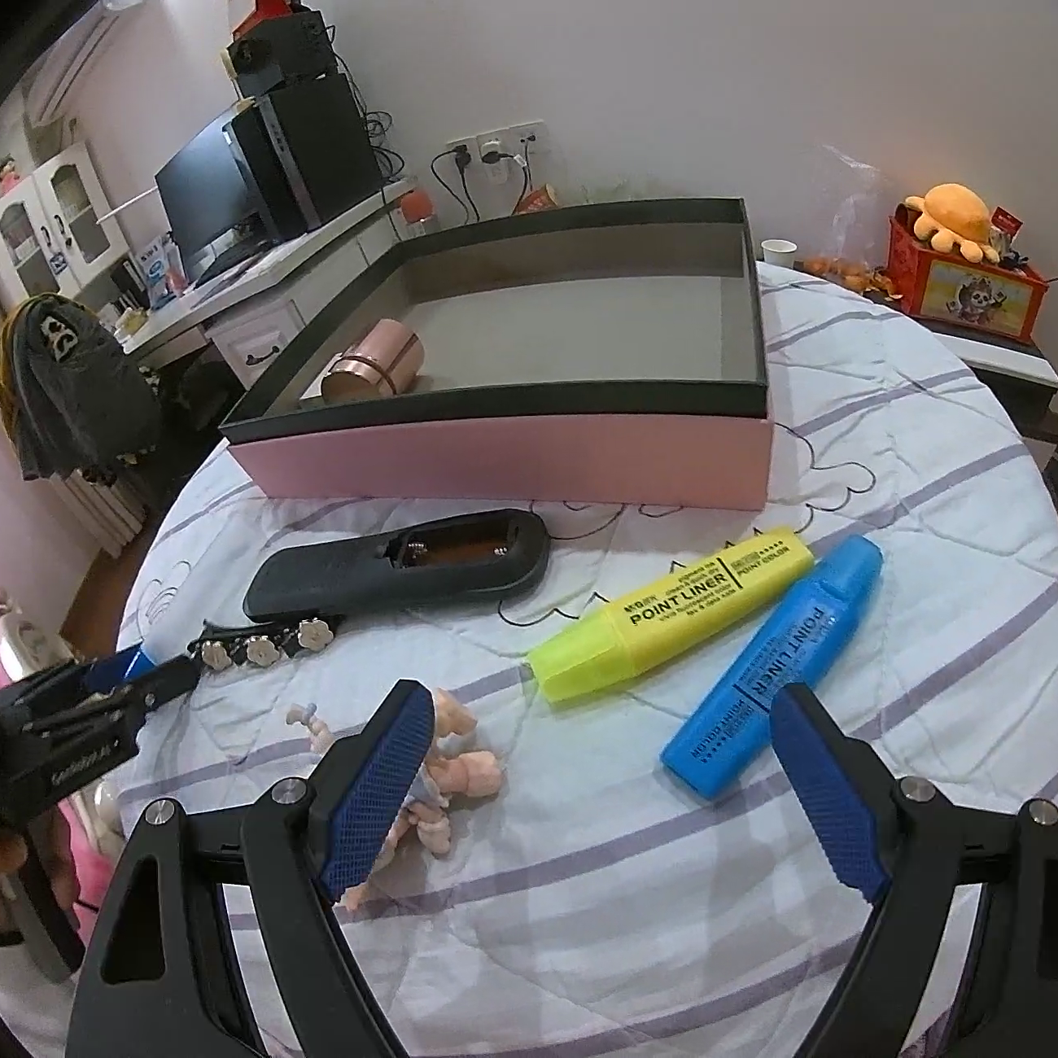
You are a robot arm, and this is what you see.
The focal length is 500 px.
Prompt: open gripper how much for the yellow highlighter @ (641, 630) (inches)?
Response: 1.0 inches.

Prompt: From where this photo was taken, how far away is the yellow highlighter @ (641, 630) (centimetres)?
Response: 15.6 centimetres.

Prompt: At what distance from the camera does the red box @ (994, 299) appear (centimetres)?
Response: 66.4 centimetres.

